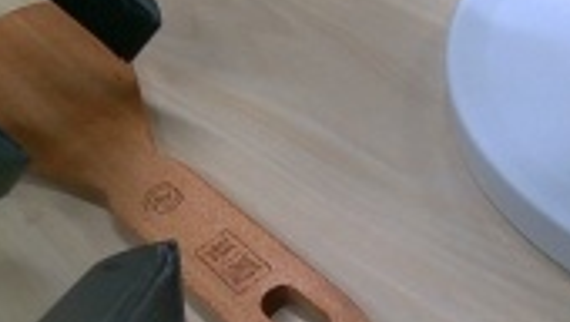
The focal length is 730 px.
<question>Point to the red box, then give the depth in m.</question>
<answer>not in this picture</answer>
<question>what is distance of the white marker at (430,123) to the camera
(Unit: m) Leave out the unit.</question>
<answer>can't see any white marker</answer>
<question>Estimate the camera's range to the spot at pixel (125,122). (Unit: m) Leave out the unit.</question>
<answer>0.238</answer>
<question>From this vantage point, how far off is the spot at pixel (491,82) in m? Leave out the unit.</question>
<answer>0.206</answer>
<question>Give the pixel coordinates of the spatula.</question>
<answer>(226,263)</answer>
